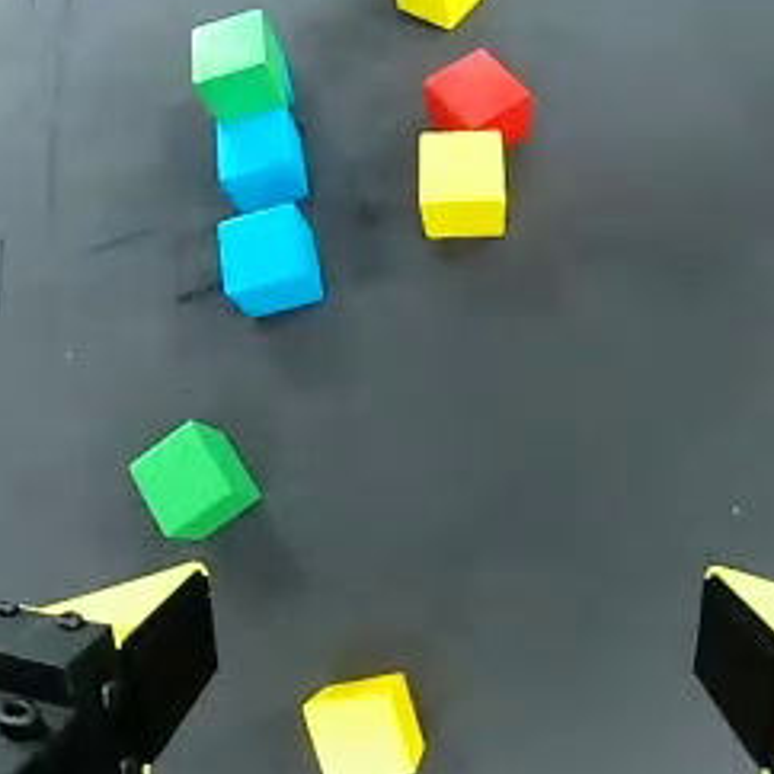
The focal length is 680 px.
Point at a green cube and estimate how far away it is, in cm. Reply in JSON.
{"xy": [190, 478], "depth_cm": 21.2}
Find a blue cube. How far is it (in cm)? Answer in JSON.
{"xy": [270, 260], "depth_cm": 23.3}
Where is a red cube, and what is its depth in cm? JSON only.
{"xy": [474, 94], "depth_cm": 24.7}
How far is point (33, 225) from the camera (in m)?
0.281
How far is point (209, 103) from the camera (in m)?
0.236
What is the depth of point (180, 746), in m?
0.210
